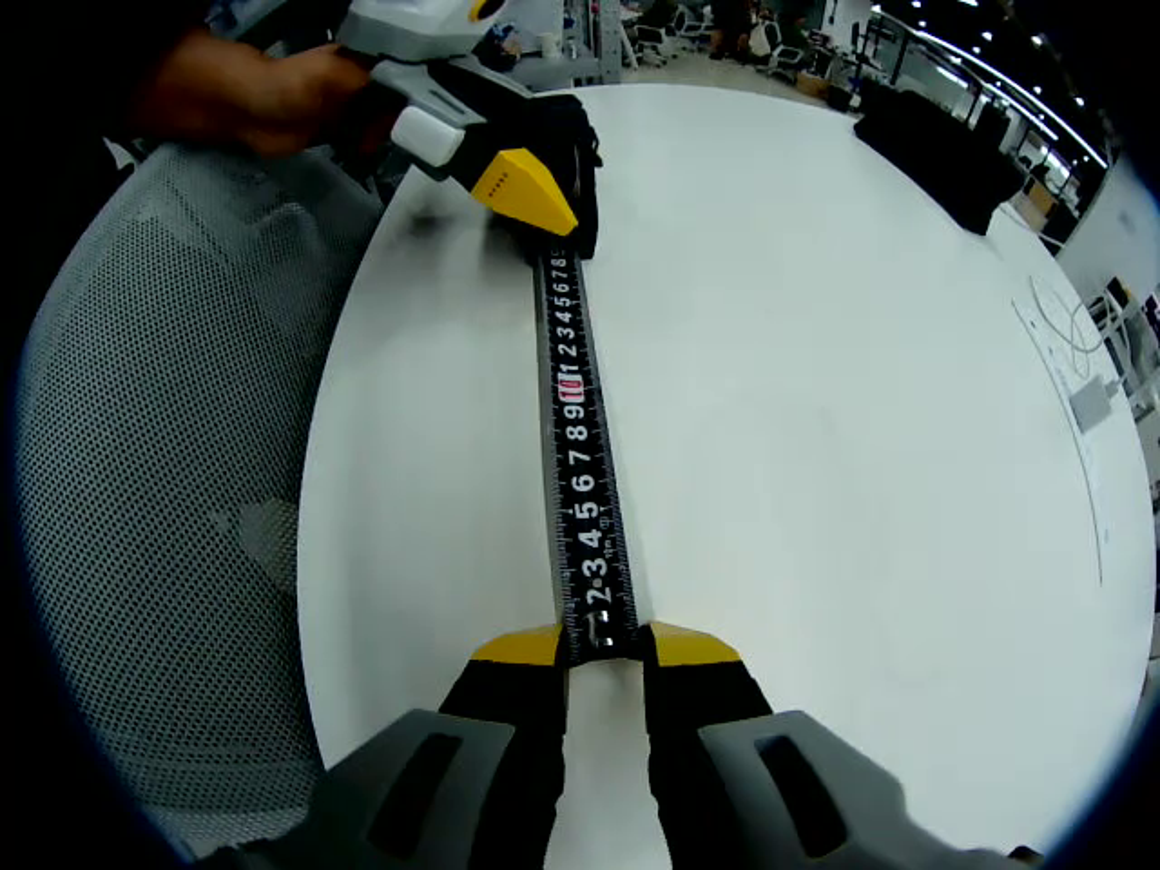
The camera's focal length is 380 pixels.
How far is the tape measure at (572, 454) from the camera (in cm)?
13.6
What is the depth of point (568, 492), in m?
0.131
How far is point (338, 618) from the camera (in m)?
0.127
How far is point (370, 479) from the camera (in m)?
0.151
